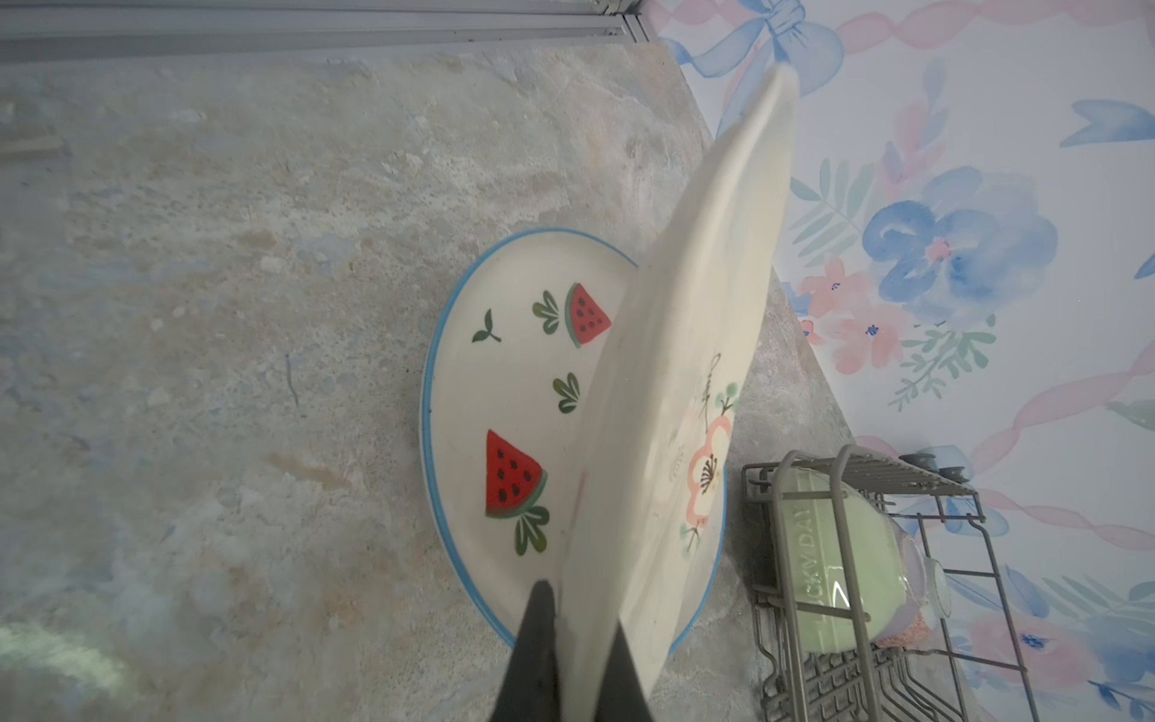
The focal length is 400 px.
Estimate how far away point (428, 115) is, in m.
0.220
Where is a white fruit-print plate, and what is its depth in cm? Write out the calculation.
Position in the image: (511, 387)
Edges: (463, 585), (553, 228)
Size in pixels = √((553 - 463)² + (585 - 228)²) = 368 px
Physical size ≈ 15.8 cm
Depth = focal length × physical size / size in pixels = 400 × 15.8 / 368 = 17.2 cm
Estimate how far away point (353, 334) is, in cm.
17.2
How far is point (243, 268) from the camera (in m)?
0.153
